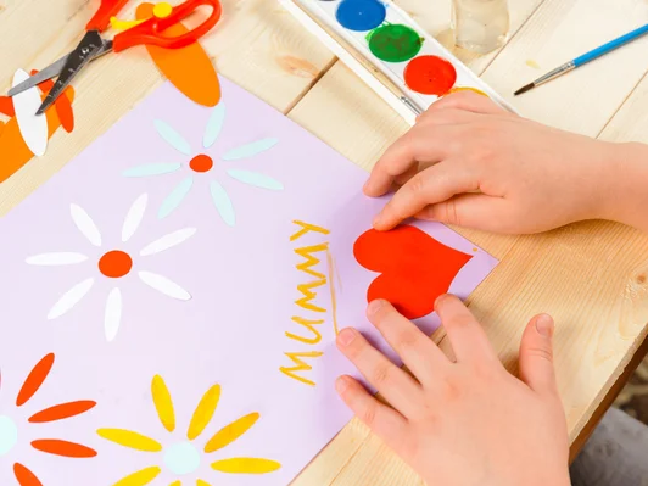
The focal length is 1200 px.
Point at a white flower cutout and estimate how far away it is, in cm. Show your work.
Position in the image: (112, 264)
Opposite edges: (48, 313), (195, 232)
Apparent span = sqrt((195 - 48)^2 + (313 - 232)^2) = 168 px
True span: about 8.9 cm
Depth = focal length * true span / apparent span = 1200 * 8.9 / 168 = 63.6 cm
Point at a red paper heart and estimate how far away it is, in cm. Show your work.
Position in the image: (408, 268)
Opposite edges: (353, 247), (451, 284)
Apparent span = sqrt((451 - 353)^2 + (284 - 247)^2) = 105 px
True span: about 5.5 cm
Depth = focal length * true span / apparent span = 1200 * 5.5 / 105 = 62.9 cm
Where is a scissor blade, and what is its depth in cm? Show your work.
Position in the image: (45, 74)
Opposite edges: (7, 93), (106, 51)
Apparent span = sqrt((106 - 7)^2 + (93 - 51)^2) = 108 px
True span: about 6.1 cm
Depth = focal length * true span / apparent span = 1200 * 6.1 / 108 = 67.8 cm
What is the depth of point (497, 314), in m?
0.617
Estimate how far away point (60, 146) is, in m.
0.666
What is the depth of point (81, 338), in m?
0.615
